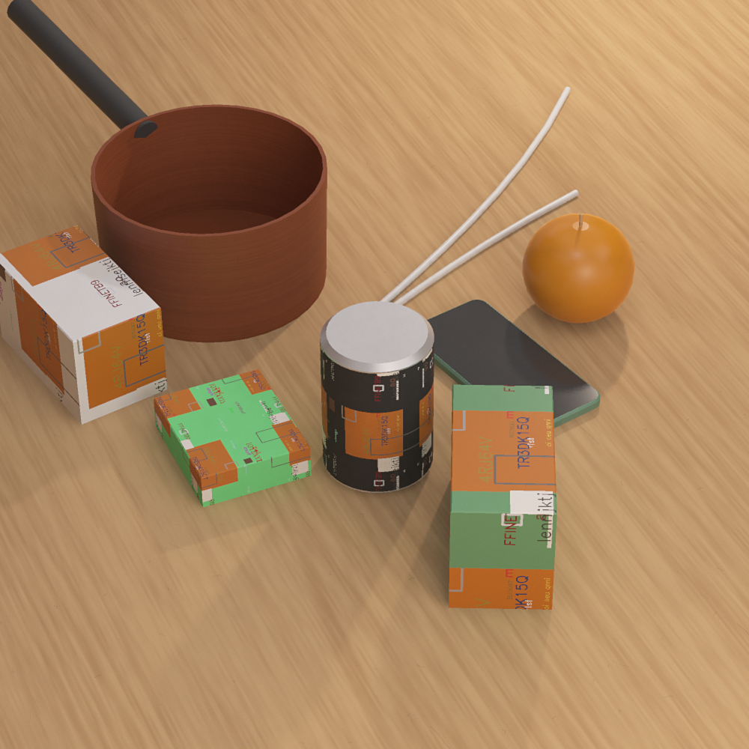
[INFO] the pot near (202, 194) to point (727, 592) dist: 55 cm.
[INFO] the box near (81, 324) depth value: 165 cm.
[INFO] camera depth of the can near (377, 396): 157 cm.
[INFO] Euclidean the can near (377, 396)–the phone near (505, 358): 18 cm.
